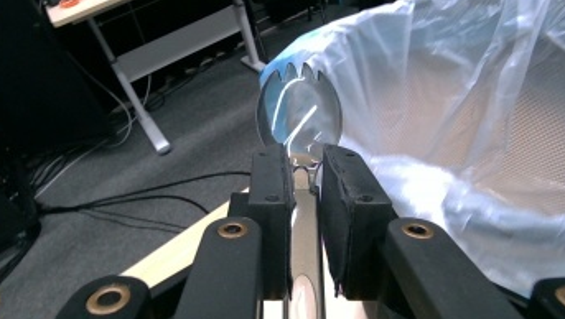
[INFO] nearer the camera, the spot at [549, 186] or the spot at [25, 86]: the spot at [549, 186]
[INFO] farther from lens, the spot at [30, 219] or the spot at [178, 115]: the spot at [178, 115]
[INFO] the spot at [226, 9] camera range: 2.03 m
[INFO] the spot at [318, 56] depth: 0.25 m
